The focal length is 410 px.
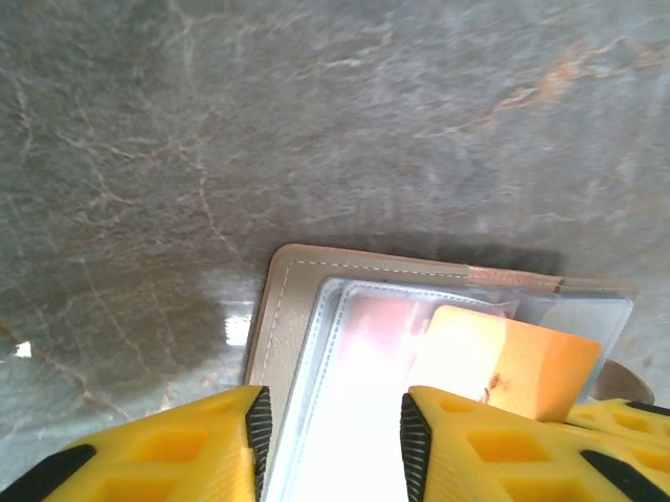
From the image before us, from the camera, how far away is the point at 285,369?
10.8 cm

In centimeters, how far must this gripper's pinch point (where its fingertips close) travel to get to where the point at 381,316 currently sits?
2.8

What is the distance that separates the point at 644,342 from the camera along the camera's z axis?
0.821 ft

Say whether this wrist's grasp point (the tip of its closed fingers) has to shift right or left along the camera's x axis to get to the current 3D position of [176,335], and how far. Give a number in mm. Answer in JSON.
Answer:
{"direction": "left", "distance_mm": 36}

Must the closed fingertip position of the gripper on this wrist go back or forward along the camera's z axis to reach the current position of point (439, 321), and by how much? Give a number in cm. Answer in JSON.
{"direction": "forward", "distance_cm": 2.5}

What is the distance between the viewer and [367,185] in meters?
0.10

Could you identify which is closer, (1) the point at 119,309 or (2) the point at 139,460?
(2) the point at 139,460

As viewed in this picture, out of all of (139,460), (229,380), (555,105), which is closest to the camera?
(139,460)

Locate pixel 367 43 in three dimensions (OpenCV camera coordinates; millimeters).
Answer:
(8, -45, 88)

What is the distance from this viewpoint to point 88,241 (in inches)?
3.00

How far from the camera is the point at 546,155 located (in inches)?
5.23

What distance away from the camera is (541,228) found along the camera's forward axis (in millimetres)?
147

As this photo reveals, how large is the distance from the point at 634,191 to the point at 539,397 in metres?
0.11

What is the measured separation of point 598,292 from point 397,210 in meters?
0.09

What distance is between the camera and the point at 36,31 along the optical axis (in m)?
0.06

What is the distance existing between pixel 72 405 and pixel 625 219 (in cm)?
20.8

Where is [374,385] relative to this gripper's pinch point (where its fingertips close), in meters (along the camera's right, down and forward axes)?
(0.012, 0.004, 0.026)

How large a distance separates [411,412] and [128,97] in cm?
7.9

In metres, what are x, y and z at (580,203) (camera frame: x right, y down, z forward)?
(0.094, -0.018, 0.154)

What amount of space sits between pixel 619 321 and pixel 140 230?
0.17 m

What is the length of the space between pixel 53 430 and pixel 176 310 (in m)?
0.04

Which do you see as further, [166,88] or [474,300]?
[474,300]

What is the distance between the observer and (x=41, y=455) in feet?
0.29

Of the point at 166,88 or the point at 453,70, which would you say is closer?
the point at 166,88

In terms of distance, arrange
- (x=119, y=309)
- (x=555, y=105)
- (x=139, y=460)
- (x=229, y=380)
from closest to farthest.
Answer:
(x=139, y=460)
(x=119, y=309)
(x=229, y=380)
(x=555, y=105)

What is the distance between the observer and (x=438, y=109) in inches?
4.09

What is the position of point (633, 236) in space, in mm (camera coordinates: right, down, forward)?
(139, -7, 187)
